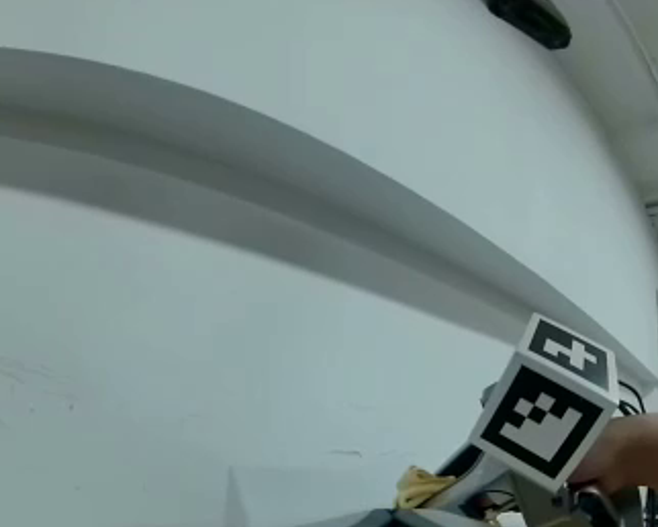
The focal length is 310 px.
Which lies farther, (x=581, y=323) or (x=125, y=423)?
(x=581, y=323)

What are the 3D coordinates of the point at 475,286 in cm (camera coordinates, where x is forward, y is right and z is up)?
(83.5, 41.7, -5.2)

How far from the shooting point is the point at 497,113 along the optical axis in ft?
2.827

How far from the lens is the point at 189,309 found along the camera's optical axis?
1.692ft

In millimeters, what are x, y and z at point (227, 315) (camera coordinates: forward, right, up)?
(538, -179, -85)

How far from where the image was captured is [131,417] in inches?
16.41

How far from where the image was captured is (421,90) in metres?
0.699

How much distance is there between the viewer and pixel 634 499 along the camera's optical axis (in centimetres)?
10.6

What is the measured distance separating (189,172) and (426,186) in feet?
1.470

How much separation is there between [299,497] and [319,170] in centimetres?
61.2

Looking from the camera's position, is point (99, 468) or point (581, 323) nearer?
point (99, 468)

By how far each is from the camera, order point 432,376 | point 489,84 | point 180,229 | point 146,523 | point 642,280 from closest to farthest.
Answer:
point 146,523
point 180,229
point 432,376
point 489,84
point 642,280

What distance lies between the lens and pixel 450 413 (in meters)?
0.663

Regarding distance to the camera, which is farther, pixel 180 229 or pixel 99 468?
pixel 180 229

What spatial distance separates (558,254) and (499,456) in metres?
0.947

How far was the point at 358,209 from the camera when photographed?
68.9cm

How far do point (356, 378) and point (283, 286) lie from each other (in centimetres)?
23.5

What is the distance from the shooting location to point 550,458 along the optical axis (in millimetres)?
115

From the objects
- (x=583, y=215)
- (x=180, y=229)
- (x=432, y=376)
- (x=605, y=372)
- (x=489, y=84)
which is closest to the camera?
(x=605, y=372)

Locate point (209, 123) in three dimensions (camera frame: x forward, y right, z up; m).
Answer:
(0.529, -0.200, 0.241)

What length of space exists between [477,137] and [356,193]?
1.263 feet

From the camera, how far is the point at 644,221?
191.3cm

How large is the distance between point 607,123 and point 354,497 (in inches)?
108.64
